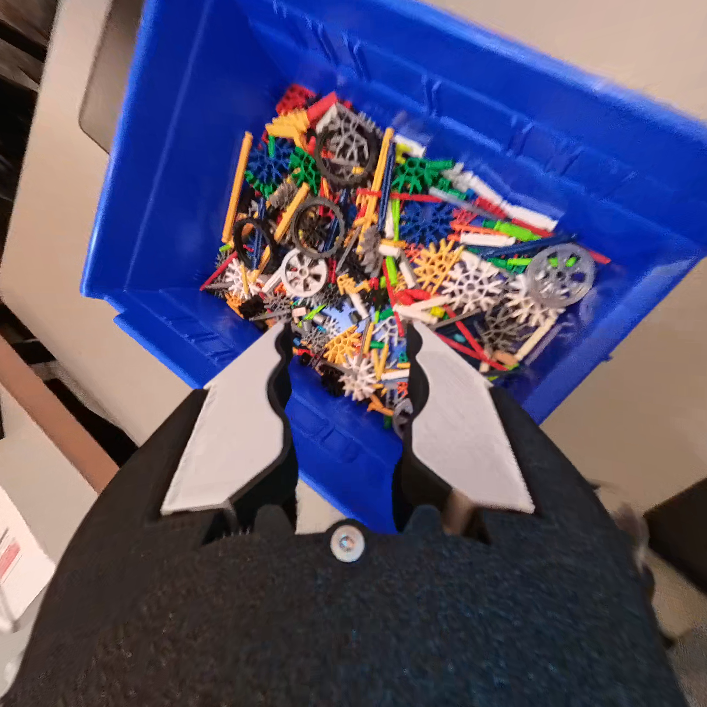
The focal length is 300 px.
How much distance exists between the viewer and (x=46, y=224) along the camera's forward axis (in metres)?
0.357

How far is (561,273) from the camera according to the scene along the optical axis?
18.9 centimetres

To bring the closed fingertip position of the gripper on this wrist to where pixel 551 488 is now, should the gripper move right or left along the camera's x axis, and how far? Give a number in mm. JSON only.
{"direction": "right", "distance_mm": 42}

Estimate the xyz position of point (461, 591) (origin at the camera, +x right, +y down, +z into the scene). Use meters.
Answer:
(0.017, 0.037, 0.045)

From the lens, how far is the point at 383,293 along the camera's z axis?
0.226 metres

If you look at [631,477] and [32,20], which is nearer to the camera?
[631,477]

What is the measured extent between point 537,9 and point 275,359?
0.865ft

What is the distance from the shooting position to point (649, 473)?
202mm

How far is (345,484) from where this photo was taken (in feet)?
0.586

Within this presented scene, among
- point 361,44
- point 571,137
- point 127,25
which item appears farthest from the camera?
point 127,25

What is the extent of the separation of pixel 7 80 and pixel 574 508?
2180 mm

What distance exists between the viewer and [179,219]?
225mm

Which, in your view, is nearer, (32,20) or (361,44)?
(361,44)

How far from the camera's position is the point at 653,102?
0.098m

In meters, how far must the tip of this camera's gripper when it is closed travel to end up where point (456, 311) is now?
0.100

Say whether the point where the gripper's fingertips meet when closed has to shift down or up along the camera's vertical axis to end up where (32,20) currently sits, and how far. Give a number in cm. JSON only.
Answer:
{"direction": "up", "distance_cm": 147.3}

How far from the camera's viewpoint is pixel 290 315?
25.9 centimetres

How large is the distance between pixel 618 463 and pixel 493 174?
213 mm

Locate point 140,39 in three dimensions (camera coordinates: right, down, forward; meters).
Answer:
(-0.111, -0.164, 0.155)

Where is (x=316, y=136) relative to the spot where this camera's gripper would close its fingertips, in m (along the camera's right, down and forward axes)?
(-0.027, -0.144, 0.067)

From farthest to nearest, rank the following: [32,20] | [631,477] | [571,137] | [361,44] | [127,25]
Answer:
[32,20] > [127,25] > [631,477] > [361,44] > [571,137]

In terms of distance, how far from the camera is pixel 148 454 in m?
0.071

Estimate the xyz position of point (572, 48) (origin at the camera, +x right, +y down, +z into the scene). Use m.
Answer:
(0.131, -0.183, 0.178)

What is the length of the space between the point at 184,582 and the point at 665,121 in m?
0.179

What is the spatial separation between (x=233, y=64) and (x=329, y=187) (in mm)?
92

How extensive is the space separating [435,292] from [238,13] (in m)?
0.209

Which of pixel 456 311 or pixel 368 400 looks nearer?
pixel 456 311
